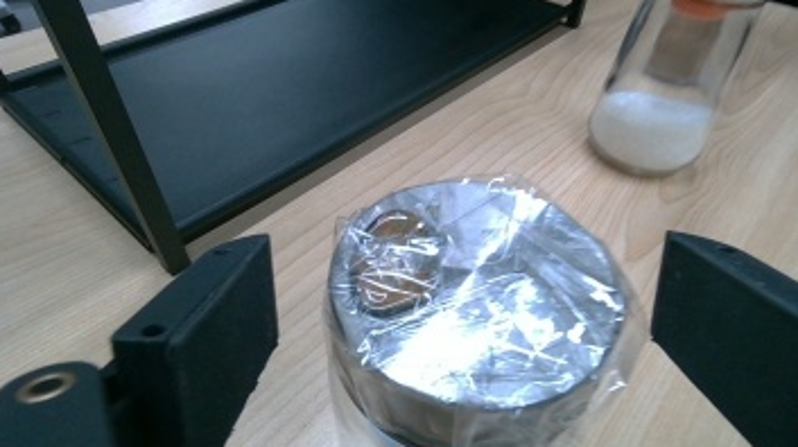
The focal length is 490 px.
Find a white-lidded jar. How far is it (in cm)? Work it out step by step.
Position in the image: (652, 116)
Endpoints: (629, 27), (729, 75)
Size in the image = √((729 - 629)² + (75 - 27)²) = 111 px
True size ≈ 6.9 cm
Depth = focal length × true size / size in the image = 490 × 6.9 / 111 = 30.5 cm
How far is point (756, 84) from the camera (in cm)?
50.5
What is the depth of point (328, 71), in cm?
45.0
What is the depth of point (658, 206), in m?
0.357
